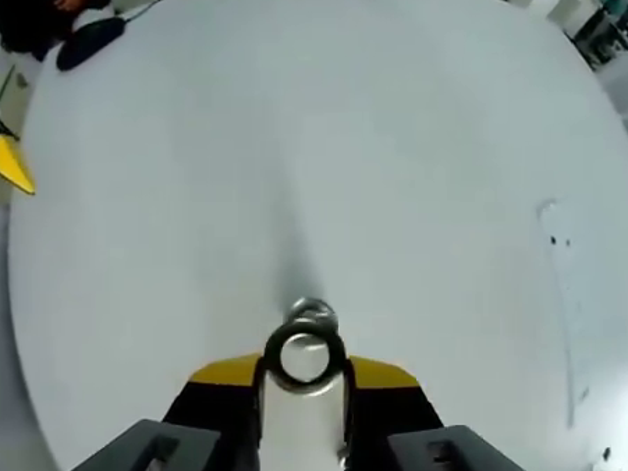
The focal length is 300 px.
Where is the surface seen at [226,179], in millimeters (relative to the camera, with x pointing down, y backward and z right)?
(-46, -232, -72)

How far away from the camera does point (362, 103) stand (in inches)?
10.47

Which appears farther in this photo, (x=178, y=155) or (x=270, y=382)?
(x=178, y=155)

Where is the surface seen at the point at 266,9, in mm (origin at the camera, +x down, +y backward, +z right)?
(-291, -295, -55)

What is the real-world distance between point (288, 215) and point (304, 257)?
35 mm

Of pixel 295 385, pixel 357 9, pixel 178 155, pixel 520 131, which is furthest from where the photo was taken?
pixel 357 9

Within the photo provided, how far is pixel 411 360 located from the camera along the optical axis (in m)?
0.21

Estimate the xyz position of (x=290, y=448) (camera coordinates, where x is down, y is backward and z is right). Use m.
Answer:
(0.165, -0.185, -0.015)

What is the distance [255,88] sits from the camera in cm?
25.8

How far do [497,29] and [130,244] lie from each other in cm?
63.8

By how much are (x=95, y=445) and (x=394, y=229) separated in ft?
1.10

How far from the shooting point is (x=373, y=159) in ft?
0.82

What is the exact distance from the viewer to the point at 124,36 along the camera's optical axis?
26.7 centimetres

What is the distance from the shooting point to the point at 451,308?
0.23 metres

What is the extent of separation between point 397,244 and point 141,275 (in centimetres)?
20.8

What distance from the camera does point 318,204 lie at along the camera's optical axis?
0.23m

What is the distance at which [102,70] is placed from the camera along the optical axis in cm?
25.0

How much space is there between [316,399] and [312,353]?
0.04 m

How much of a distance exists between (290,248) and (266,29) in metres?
0.26

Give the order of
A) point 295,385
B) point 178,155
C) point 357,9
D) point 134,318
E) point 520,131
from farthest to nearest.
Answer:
point 357,9 > point 520,131 > point 178,155 > point 134,318 > point 295,385

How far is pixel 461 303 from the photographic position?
0.749 feet

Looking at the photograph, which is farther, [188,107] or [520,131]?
[520,131]
